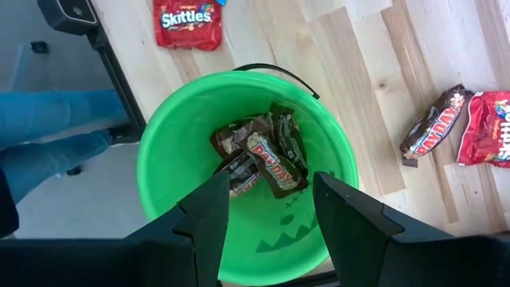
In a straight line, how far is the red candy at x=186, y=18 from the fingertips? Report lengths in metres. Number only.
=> 0.26
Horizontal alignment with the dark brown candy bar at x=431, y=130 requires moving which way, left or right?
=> right
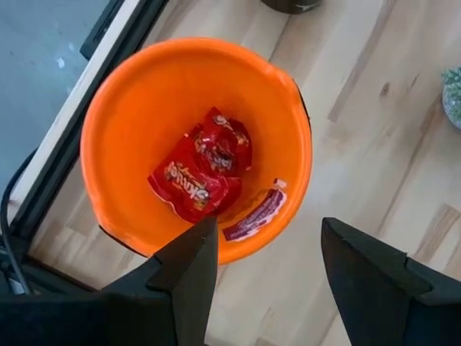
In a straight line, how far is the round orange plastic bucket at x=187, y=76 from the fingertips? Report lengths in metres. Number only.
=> 0.19
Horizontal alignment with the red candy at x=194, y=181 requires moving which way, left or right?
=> left
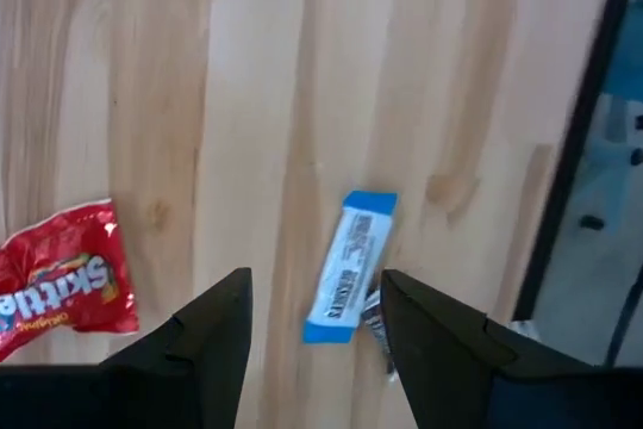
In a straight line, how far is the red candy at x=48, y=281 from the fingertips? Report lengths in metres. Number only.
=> 0.13
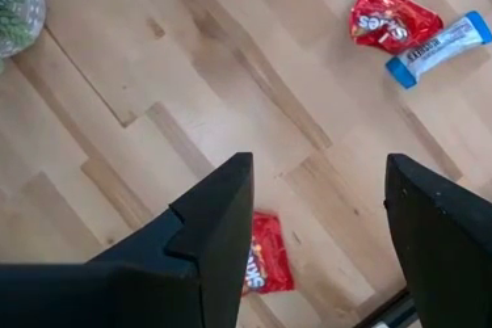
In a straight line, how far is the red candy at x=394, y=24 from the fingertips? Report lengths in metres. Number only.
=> 0.29
